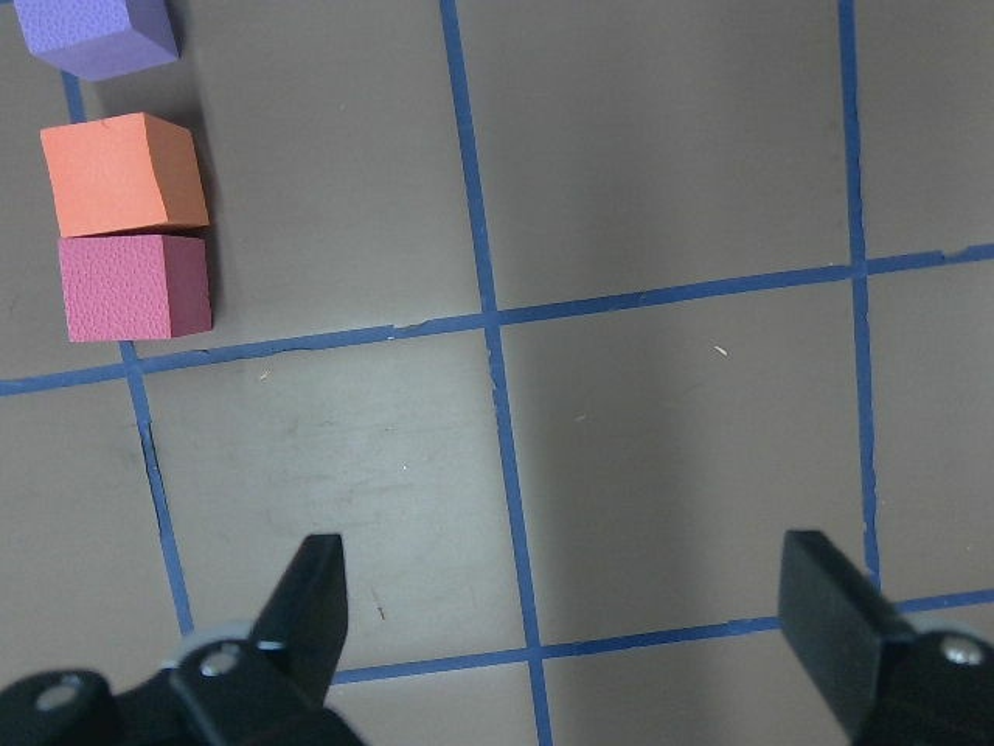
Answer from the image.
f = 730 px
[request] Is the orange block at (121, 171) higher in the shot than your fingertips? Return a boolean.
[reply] True.
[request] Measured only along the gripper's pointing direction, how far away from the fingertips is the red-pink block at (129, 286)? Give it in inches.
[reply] 10.3 inches.
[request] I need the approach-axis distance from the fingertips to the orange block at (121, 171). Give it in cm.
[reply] Still 26.5 centimeters.
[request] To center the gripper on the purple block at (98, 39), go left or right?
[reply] Left for the purple block at (98, 39).
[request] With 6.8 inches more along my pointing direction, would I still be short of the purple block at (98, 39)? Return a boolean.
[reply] true
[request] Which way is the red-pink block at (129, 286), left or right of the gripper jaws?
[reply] Going by the photo, left.
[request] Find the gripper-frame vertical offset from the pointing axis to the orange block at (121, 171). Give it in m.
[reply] Move the gripper 0.097 meters up.
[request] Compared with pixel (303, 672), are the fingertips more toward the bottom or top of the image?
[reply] The fingertips are nearer the top of the image than pixel (303, 672).
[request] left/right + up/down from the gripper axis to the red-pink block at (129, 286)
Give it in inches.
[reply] Shift 9.2 inches left and 1.3 inches up.
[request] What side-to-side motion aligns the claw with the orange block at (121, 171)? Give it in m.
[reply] Should be 0.234 meters left.
